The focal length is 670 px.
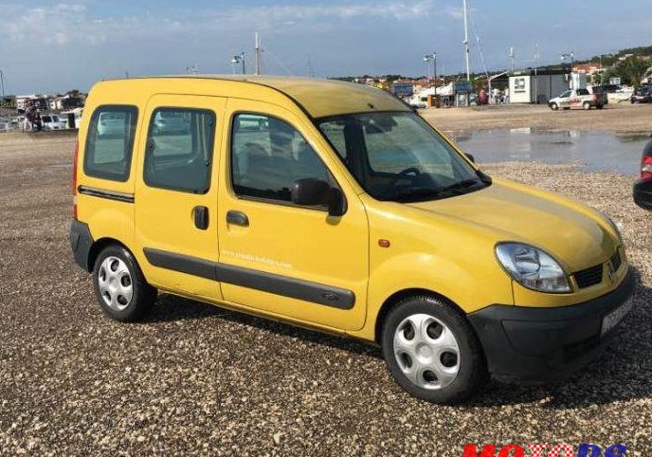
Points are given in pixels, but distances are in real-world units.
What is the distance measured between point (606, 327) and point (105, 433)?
116 inches

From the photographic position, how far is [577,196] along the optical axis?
1135cm

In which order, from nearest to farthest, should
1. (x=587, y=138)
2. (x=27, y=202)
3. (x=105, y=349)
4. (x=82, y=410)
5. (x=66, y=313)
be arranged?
(x=82, y=410), (x=105, y=349), (x=66, y=313), (x=27, y=202), (x=587, y=138)

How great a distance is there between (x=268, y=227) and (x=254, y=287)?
1.50 ft

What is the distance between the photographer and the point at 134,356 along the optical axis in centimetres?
498

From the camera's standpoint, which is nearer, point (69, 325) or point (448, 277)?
point (448, 277)

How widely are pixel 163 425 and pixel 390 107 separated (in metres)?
2.75

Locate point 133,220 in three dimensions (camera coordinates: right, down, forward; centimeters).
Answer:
(-154, -6, 537)

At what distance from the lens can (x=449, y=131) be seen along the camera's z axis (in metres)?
32.7

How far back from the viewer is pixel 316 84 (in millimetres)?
4968

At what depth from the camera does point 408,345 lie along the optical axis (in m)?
4.03

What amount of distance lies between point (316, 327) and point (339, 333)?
0.62 ft

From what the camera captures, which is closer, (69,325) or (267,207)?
(267,207)

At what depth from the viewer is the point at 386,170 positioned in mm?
4518

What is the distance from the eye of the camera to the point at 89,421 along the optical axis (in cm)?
401

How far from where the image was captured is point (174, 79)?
17.2ft

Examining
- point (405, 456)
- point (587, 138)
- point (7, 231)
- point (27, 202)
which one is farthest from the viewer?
point (587, 138)

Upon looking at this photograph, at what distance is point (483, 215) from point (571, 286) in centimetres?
66

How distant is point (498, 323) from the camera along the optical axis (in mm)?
3672

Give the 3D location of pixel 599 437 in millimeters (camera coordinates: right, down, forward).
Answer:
(1473, 1126, 3632)

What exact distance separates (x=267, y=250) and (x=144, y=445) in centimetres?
146

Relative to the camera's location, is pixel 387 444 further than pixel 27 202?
No

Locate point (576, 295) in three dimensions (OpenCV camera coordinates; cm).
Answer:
(139, 37, 374)
